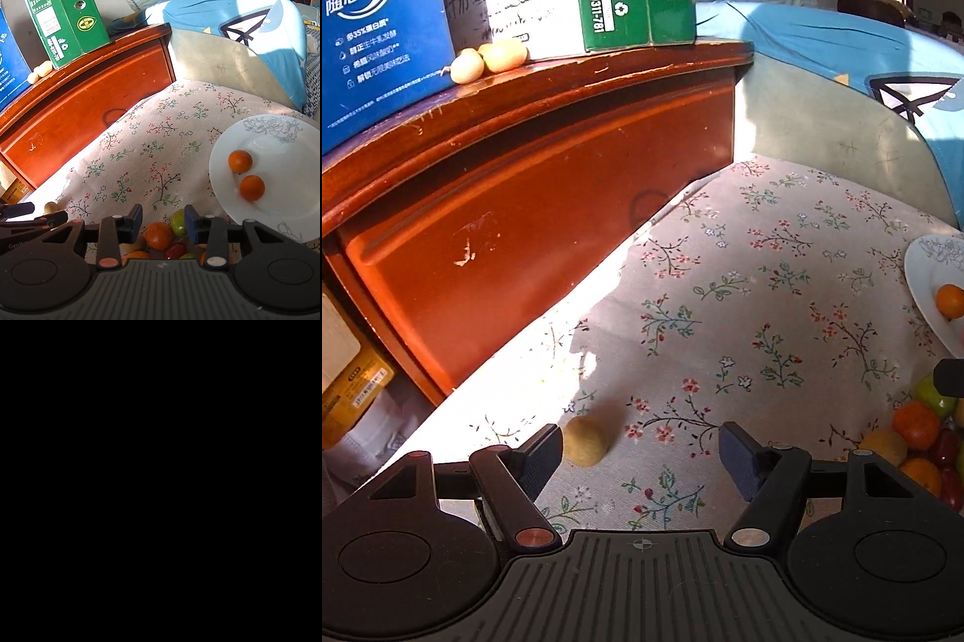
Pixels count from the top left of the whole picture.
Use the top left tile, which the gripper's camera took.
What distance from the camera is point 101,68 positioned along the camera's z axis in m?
0.324

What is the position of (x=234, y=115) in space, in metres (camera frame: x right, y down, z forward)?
(0.131, -0.079, 0.298)

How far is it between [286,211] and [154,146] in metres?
0.226

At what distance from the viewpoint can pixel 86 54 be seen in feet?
0.913

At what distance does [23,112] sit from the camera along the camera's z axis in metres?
0.250

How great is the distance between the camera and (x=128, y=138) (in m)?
0.347

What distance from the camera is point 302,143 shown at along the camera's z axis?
0.212m

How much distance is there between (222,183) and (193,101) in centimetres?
21.6

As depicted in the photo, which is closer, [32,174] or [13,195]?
[32,174]

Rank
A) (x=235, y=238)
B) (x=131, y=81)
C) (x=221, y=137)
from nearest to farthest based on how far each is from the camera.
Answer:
(x=235, y=238), (x=221, y=137), (x=131, y=81)

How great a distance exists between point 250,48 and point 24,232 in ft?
1.338

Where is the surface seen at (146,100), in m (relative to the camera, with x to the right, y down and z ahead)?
(-0.033, -0.143, 0.423)

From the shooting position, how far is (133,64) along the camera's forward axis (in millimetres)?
366

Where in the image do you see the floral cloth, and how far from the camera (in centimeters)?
(140, 157), 30.1 centimeters

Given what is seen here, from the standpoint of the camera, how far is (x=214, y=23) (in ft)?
0.875

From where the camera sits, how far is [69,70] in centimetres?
27.3

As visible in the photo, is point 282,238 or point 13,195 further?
point 13,195

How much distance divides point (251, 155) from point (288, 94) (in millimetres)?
153
